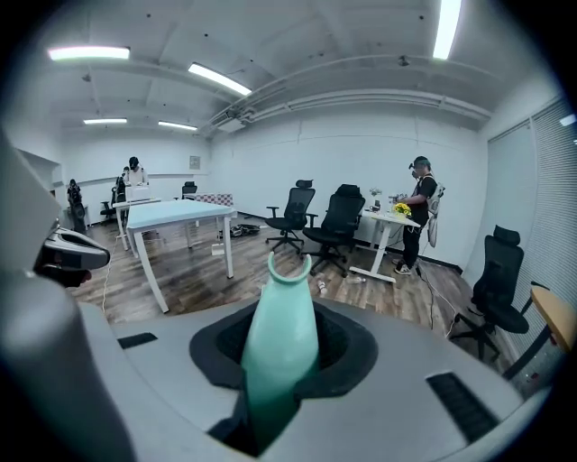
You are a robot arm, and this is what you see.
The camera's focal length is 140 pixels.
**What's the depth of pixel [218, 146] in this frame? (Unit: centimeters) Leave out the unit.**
472.3

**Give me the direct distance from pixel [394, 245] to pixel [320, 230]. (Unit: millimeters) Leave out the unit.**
1778

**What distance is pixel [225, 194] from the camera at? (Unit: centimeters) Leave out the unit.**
328.8

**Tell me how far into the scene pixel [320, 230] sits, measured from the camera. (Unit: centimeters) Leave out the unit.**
175.5

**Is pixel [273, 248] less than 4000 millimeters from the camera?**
Yep.

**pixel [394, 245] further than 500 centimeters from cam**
Nope.

